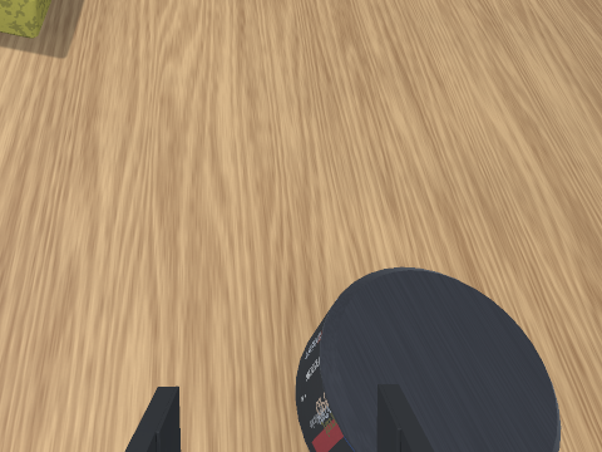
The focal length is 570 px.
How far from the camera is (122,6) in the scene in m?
0.312

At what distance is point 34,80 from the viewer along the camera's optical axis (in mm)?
258

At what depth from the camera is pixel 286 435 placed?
7.58 inches

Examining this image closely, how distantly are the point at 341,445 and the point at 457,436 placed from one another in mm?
35

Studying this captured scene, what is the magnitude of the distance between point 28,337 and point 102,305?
0.084 feet

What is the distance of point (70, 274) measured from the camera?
20.5cm

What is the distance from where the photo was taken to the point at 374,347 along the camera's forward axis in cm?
18.2

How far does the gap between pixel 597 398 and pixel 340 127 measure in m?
0.173

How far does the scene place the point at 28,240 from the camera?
208mm

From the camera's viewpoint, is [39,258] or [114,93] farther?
[114,93]

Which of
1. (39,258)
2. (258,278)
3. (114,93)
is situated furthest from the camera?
(114,93)

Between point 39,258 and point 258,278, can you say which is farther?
point 258,278

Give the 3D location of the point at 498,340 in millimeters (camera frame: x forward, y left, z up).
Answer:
(200, -68, -40)

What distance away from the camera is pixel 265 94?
11.90 inches

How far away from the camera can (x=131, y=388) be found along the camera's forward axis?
7.32 inches

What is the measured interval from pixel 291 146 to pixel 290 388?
4.95 inches

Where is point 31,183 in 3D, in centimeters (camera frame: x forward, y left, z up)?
(22.3, 10.6, 1.7)
